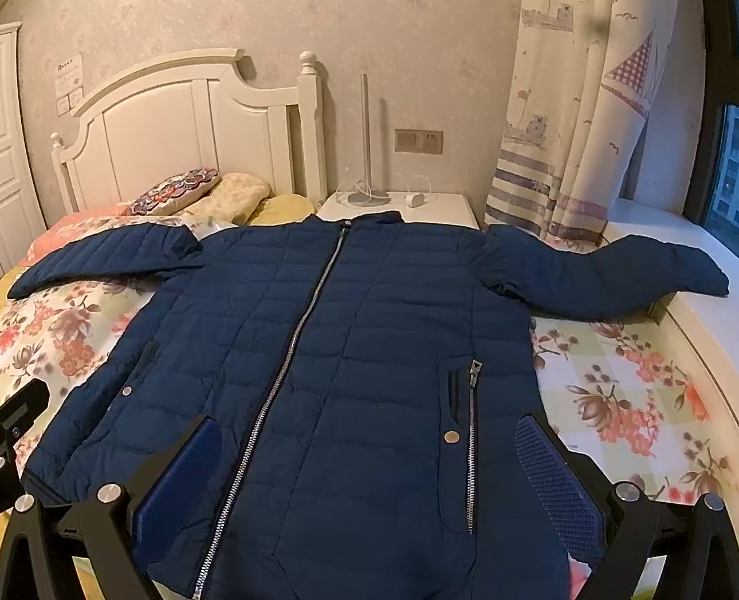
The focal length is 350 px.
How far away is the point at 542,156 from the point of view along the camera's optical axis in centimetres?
83.8

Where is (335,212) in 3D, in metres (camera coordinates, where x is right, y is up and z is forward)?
(-0.111, 0.286, 1.133)

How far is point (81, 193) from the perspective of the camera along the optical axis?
133.5cm

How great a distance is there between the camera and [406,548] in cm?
19.0

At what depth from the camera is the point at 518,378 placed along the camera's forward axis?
1.035 feet

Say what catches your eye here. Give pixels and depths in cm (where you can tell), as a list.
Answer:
- floral bedspread [625, 377]: 32.3 cm
- patterned curtain [580, 113]: 49.4 cm
- white nightstand [402, 210]
- white ledge [723, 342]

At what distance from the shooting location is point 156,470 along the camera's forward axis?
0.07 m

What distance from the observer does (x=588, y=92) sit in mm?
458

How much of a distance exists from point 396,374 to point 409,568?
0.18m

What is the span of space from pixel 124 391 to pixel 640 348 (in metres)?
0.62

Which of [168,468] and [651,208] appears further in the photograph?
[651,208]

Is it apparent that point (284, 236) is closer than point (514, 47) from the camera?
Yes

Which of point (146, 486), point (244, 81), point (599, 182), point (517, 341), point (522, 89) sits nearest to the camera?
point (146, 486)

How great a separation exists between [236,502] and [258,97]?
49.99 inches

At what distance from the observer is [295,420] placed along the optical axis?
28.2 centimetres

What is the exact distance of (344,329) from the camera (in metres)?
0.38

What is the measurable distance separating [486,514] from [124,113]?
1.75m

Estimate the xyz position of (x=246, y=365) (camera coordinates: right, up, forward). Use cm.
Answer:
(-12.4, -6.5, 33.8)
